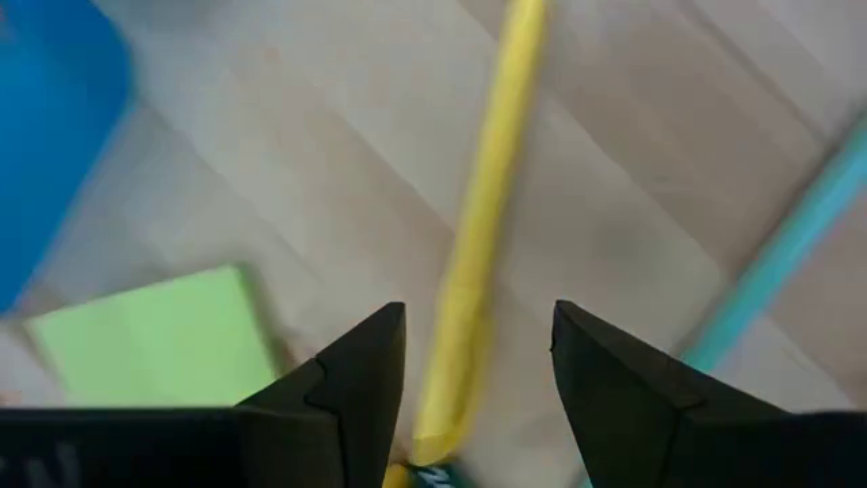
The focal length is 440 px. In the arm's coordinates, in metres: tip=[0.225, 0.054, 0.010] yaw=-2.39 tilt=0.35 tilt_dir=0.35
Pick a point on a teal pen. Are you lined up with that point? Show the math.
Teal pen: at (785, 251)
Where the gripper would land: (492, 300)
Error right in the image ≈ 0.069 m
Error up in the image ≈ 0.019 m
Image right, in the arm's axes = (cos(yaw), sin(yaw)) = (cos(-2.39), sin(-2.39)) = (-0.731, -0.683)
Image up, in the arm's axes = (-sin(yaw), cos(yaw)) = (0.683, -0.731)
Move = error right × image right + error up × image up = 0.069 × (-0.731, -0.683) + 0.019 × (0.683, -0.731) = (-0.037, -0.061) m
New position = tip + move = (0.225, 0.054) + (-0.037, -0.061) = (0.188, -0.007) m
Distance to move = √((-0.037)² + (-0.061)²) = 0.071 m
Lined up (within 0.02 m)? 0.071 ≥ 0.02, so no
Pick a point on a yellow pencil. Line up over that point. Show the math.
Yellow pencil: at (473, 258)
Where the gripper would land: (492, 300)
Error right in the image ≈ -0.005 m
Error up in the image ≈ 0.013 m
Image right, in the arm's axes = (cos(yaw), sin(yaw)) = (cos(-2.39), sin(-2.39)) = (-0.731, -0.683)
Image up, in the arm's axes = (-sin(yaw), cos(yaw)) = (0.683, -0.731)
Move = error right × image right + error up × image up = -0.005 × (-0.731, -0.683) + 0.013 × (0.683, -0.731) = (0.013, -0.006) m
New position = tip + move = (0.225, 0.054) + (0.013, -0.006) = (0.238, 0.048) m
Distance to move = √(0.013² + (-0.006)²) = 0.014 m
Lined up before the move (within 0.02 m)? 0.014 < 0.02, so yes
